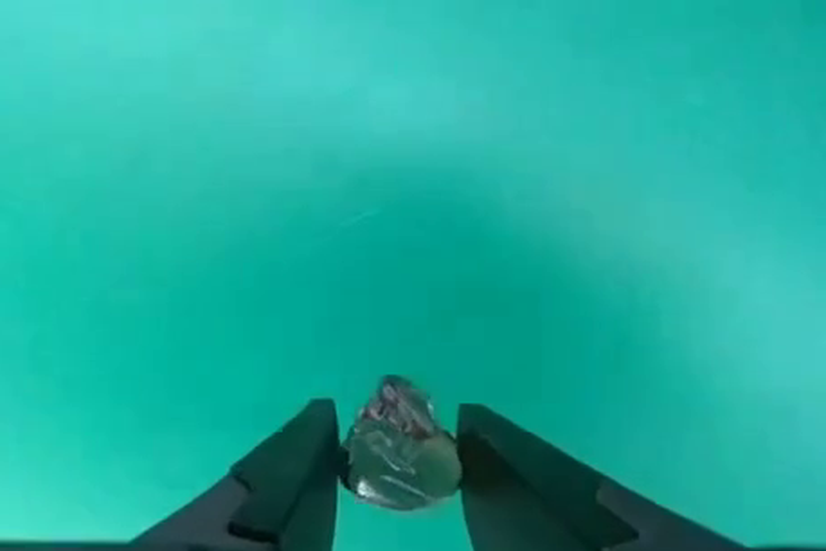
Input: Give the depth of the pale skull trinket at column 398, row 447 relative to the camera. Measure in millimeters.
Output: 91
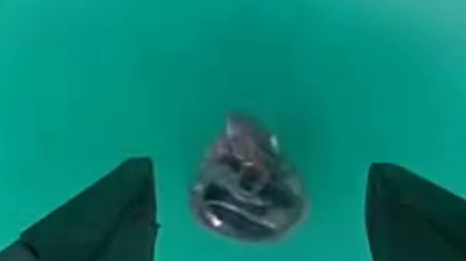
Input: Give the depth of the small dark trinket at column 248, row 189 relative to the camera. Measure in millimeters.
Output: 129
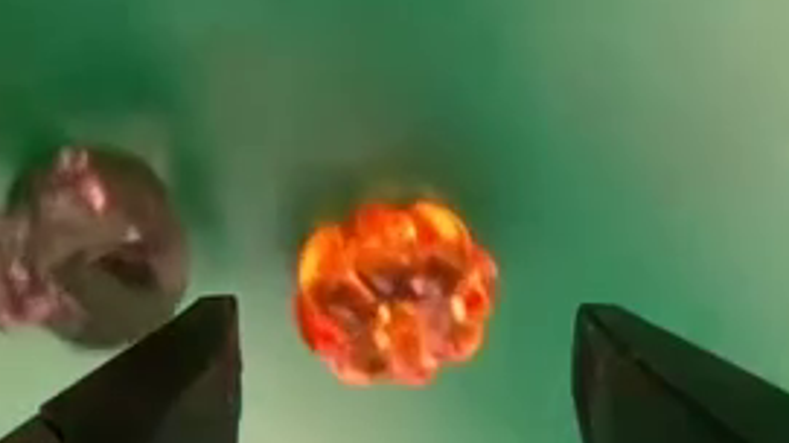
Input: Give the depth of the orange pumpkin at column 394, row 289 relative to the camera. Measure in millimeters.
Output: 102
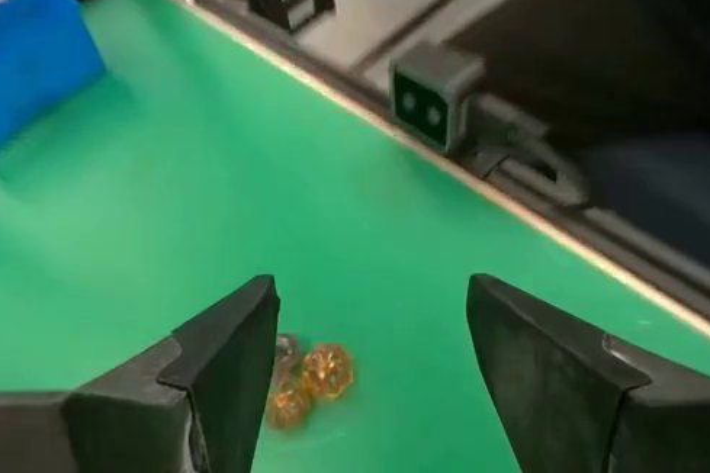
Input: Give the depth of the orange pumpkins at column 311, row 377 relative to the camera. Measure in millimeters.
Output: 206
